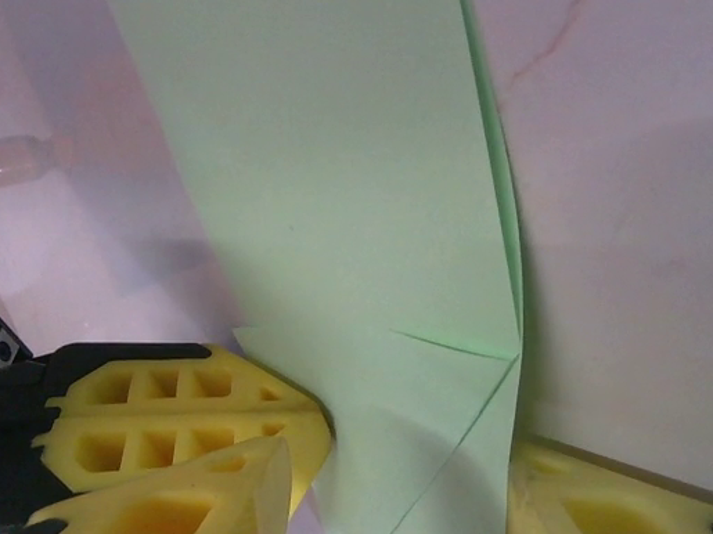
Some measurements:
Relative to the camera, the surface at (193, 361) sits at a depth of 5.9in.
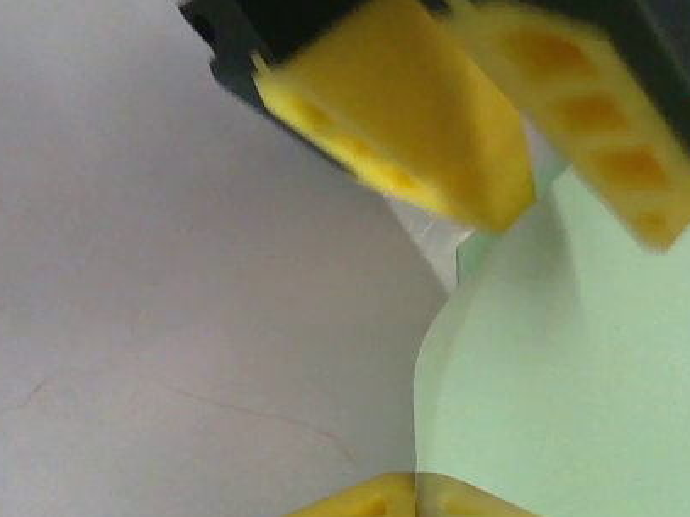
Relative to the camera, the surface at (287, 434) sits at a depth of 5.9in.
